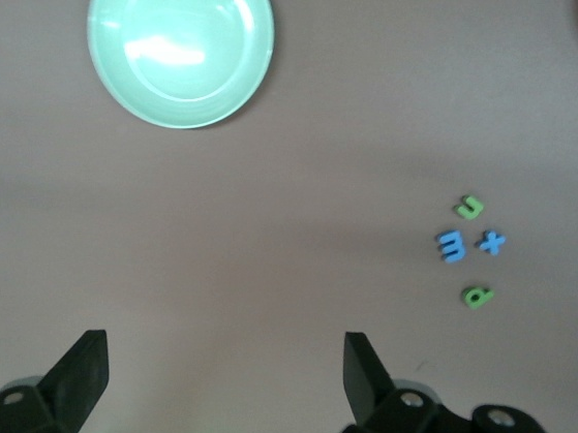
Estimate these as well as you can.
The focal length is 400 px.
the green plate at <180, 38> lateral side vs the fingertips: Left.
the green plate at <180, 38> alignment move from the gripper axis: 6.9 cm to the left, then 22.1 cm up.
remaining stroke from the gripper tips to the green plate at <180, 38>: 30.5 cm.
